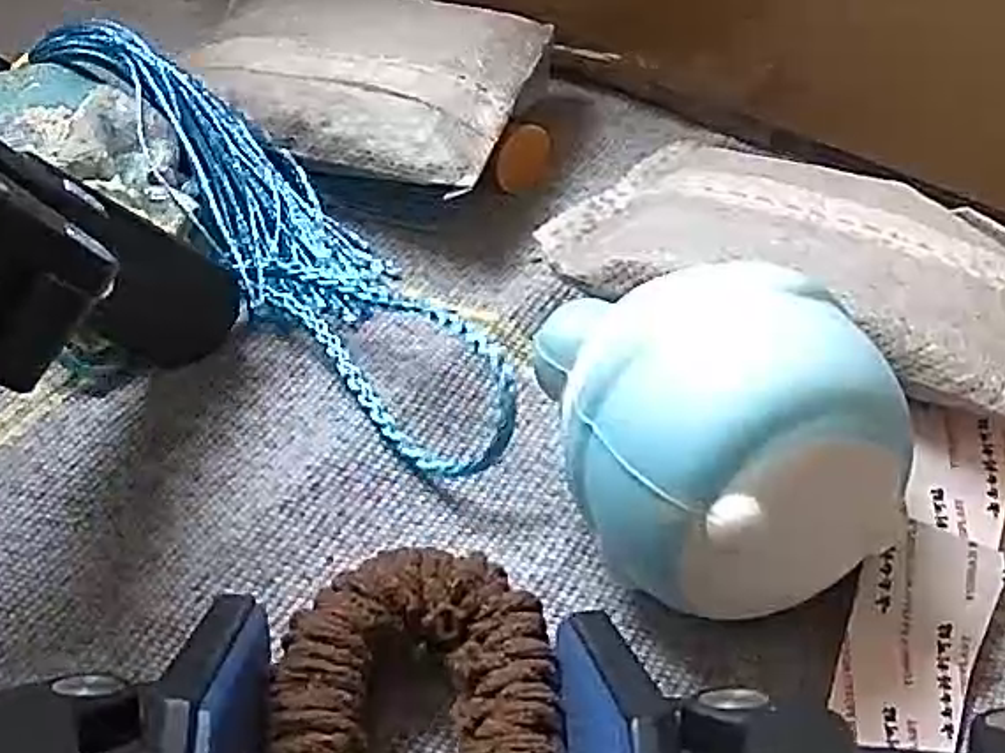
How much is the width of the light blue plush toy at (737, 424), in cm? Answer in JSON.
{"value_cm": 4.5}
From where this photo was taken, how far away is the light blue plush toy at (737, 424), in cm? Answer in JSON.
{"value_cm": 15.5}
